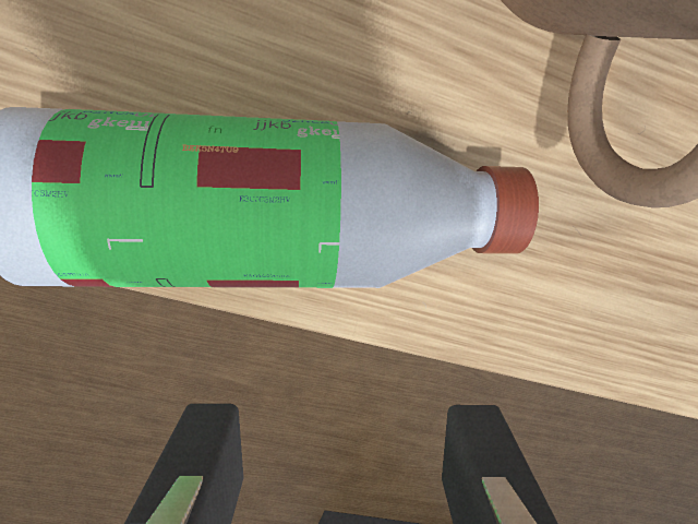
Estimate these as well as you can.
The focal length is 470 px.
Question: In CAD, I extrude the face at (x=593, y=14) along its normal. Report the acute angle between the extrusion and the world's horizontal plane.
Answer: 0 degrees

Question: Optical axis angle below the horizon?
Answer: 63 degrees

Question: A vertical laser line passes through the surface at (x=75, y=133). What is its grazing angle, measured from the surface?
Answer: 30 degrees

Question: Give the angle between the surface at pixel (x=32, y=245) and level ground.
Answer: 6 degrees

